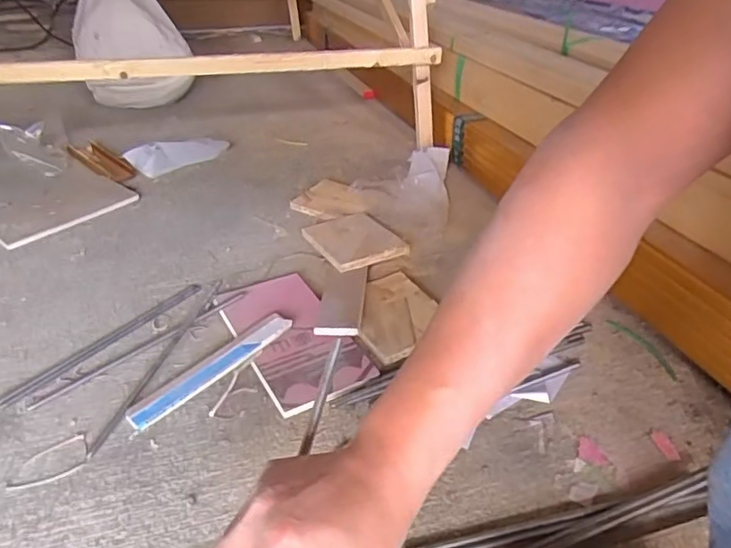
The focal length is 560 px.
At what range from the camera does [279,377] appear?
0.609 m

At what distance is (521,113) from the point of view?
0.906 metres

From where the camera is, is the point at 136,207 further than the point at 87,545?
Yes

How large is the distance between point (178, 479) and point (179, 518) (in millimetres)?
39

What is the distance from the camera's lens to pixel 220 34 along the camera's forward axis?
2.207m

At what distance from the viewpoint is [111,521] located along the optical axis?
480mm

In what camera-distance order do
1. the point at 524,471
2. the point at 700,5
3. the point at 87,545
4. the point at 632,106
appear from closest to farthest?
the point at 700,5 < the point at 632,106 < the point at 87,545 < the point at 524,471

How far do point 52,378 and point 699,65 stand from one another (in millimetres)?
651

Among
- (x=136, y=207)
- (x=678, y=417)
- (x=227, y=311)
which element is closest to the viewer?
(x=678, y=417)

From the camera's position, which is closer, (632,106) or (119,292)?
(632,106)

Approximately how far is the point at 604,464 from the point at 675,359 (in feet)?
0.660

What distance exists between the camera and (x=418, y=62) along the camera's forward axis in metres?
1.032

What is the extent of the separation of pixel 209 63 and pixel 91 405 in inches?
23.16

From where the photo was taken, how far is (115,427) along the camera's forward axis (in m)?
0.560

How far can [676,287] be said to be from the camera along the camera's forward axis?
65.9 cm

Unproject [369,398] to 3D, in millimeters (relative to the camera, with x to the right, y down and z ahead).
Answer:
(3, 129, 594)

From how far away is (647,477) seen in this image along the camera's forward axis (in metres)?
0.529

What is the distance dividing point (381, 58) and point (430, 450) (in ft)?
2.777

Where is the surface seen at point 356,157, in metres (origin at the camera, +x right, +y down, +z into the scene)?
(-0.019, -0.243, 1.145)

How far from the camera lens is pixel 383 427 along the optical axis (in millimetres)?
318

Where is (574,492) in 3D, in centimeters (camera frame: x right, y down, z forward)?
(18.7, 19.5, 51.7)

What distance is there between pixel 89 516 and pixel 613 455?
0.477 meters
